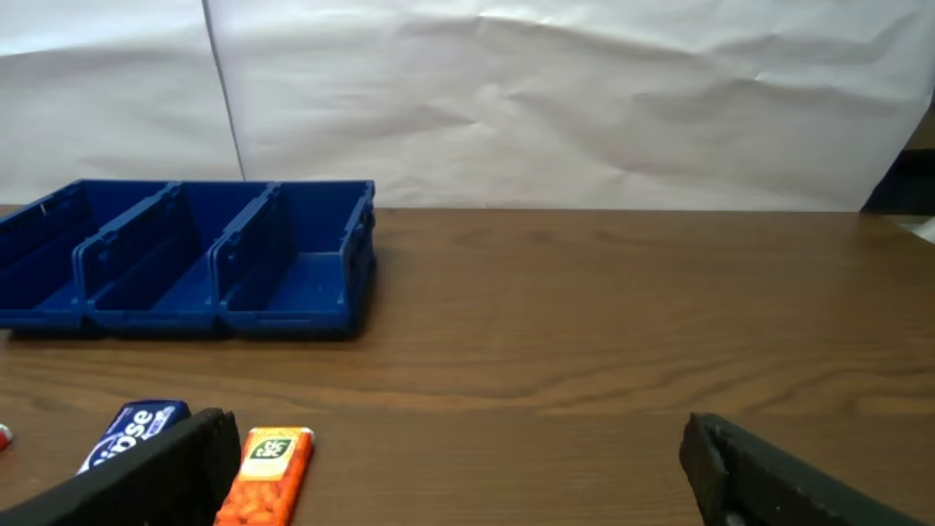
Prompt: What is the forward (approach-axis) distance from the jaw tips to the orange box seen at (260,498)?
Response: Approx. 9 cm.

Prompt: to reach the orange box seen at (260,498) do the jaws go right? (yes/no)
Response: No.

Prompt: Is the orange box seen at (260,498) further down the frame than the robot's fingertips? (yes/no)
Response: Yes.

